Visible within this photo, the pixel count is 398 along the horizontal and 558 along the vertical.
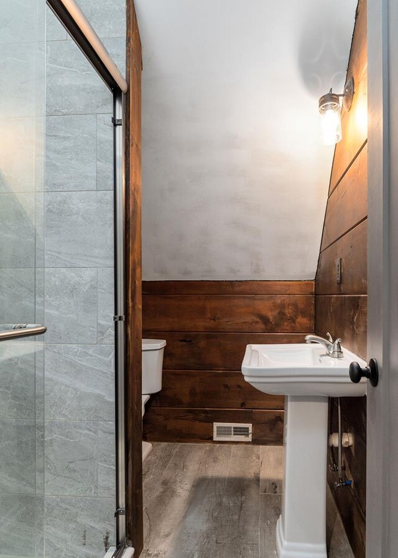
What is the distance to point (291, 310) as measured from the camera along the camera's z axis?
3.13m

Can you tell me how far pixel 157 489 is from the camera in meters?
2.42

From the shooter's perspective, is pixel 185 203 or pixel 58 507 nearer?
pixel 58 507

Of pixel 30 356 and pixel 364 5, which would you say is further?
pixel 364 5

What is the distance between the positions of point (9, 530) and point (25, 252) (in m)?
0.57

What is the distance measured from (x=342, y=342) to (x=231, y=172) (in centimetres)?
108

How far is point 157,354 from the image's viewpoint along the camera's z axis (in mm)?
2953

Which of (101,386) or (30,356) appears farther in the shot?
(101,386)

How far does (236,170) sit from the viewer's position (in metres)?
2.55

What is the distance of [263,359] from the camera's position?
2.10 metres

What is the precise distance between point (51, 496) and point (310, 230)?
1.95 metres

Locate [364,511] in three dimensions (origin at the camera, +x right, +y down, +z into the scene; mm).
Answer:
(602, 848, 1700)

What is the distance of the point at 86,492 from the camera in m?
1.81

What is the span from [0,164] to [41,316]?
1.18ft

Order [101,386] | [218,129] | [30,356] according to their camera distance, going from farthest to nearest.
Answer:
1. [218,129]
2. [101,386]
3. [30,356]

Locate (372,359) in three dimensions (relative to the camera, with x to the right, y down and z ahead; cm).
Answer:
(39, 18, 104)

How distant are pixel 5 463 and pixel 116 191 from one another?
112 centimetres

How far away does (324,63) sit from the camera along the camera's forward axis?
6.98 feet

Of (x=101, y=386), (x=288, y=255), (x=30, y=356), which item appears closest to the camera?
(x=30, y=356)

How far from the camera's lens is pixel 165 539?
1938 millimetres

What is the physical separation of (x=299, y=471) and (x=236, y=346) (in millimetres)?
1412

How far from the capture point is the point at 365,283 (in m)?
1.71

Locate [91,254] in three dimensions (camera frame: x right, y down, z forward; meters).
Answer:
(-0.42, -0.10, 1.82)
